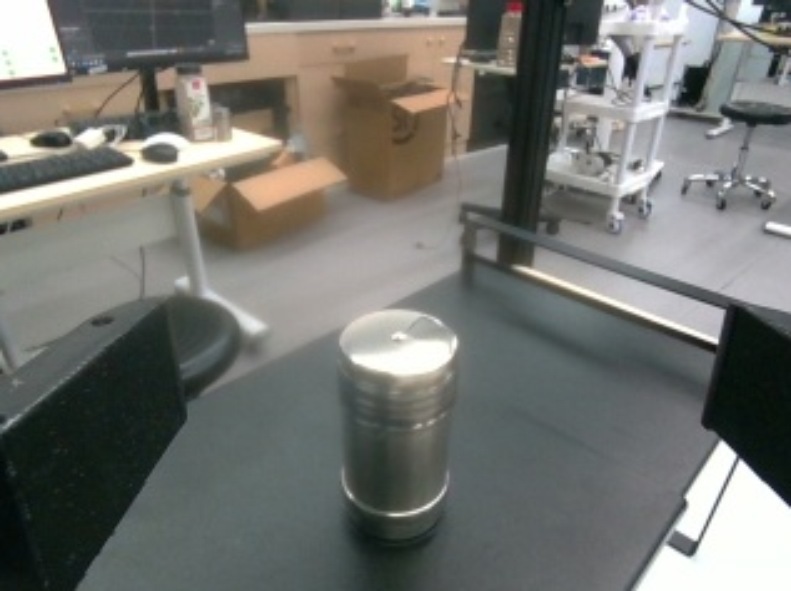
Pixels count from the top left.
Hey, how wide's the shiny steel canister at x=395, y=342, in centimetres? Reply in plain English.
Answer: Width-wise, the shiny steel canister at x=395, y=342 comes in at 3.4cm.
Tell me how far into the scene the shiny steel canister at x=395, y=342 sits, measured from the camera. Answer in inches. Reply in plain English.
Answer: Relative to the camera, the shiny steel canister at x=395, y=342 sits at a depth of 7.0in.
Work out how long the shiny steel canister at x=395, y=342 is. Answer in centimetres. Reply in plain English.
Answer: At full length, the shiny steel canister at x=395, y=342 measures close to 8.5cm.
